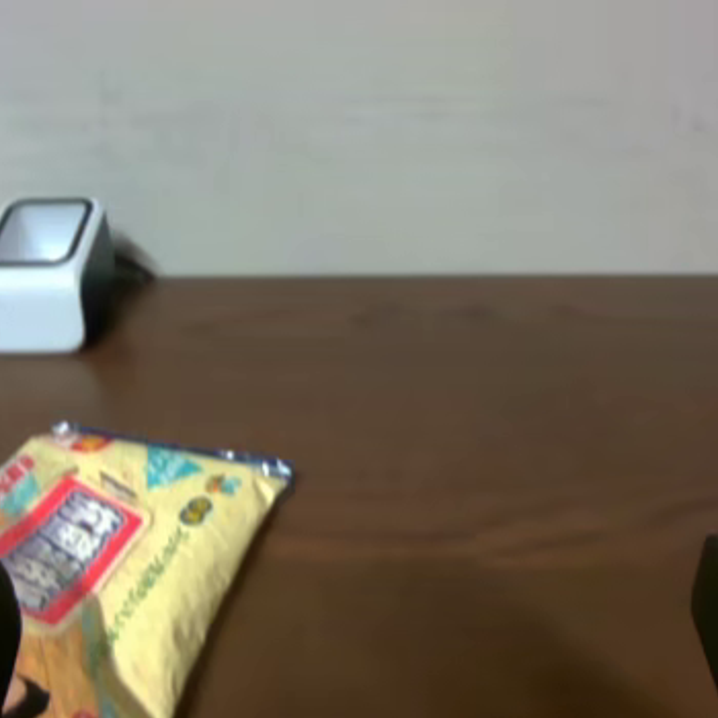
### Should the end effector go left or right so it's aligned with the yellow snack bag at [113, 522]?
left

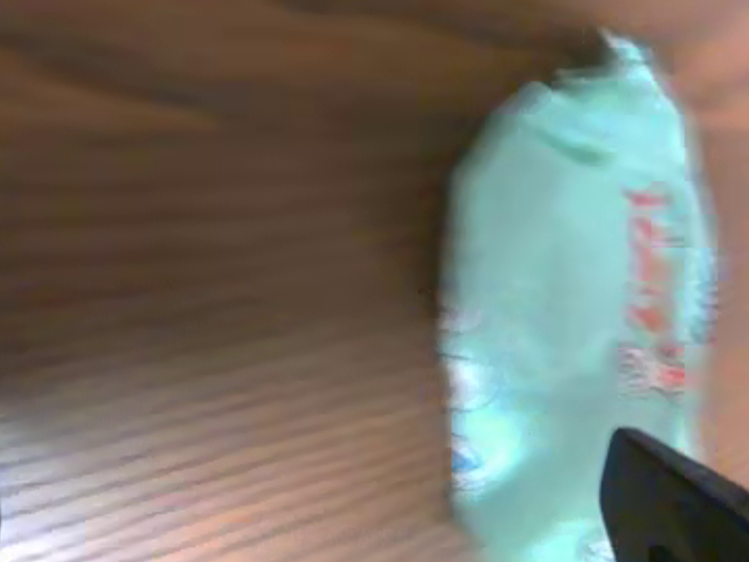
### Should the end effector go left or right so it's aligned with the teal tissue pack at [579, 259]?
right

